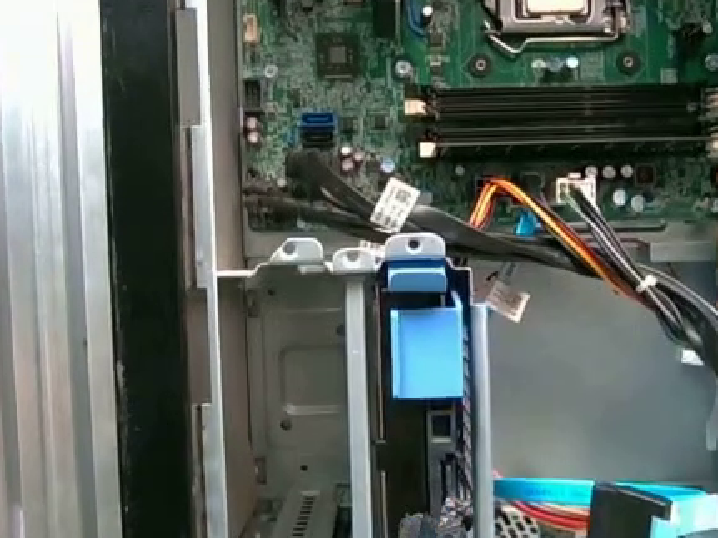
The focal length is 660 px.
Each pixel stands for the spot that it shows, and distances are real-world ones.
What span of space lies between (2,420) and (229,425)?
0.145m

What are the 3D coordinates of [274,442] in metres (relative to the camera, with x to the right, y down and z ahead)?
(-0.044, 0.090, 0.344)

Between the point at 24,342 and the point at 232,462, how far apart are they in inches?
5.61

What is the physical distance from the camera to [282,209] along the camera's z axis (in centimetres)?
28.6

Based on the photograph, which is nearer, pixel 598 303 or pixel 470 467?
pixel 470 467

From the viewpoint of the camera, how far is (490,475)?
0.656 ft

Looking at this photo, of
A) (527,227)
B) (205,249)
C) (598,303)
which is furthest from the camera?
(598,303)

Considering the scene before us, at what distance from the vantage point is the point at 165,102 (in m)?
0.175

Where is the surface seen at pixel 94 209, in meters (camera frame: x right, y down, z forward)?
(-0.138, -0.031, 0.352)

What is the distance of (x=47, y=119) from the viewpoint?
353 mm

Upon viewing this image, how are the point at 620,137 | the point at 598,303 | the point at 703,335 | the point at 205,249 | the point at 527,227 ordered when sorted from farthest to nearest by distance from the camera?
the point at 598,303, the point at 620,137, the point at 527,227, the point at 703,335, the point at 205,249

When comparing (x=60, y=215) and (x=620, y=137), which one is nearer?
(x=620, y=137)

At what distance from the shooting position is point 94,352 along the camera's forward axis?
353 mm

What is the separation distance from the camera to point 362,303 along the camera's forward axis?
19.4 centimetres

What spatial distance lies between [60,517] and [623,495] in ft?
1.046

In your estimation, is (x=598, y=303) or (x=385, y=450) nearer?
(x=385, y=450)

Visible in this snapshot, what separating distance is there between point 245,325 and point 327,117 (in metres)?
0.114

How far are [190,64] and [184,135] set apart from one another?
0.020 m

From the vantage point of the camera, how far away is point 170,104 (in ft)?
0.576

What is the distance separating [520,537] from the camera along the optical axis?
0.303 m

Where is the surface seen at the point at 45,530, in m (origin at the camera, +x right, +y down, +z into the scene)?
(-0.167, 0.140, 0.356)

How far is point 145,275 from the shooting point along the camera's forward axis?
175 mm

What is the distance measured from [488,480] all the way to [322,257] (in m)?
0.085
